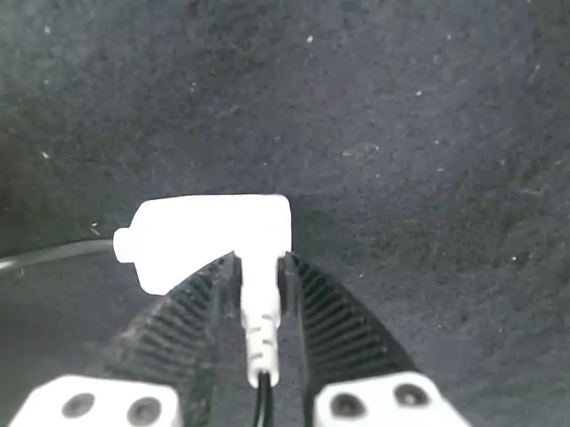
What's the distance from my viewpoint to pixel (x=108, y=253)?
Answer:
Approx. 5.5in
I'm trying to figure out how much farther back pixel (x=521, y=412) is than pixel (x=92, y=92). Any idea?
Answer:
Approx. 2.5in
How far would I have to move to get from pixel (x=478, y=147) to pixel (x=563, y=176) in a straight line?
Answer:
Approx. 1.1in
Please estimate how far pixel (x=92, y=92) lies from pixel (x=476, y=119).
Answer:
Approx. 4.1in
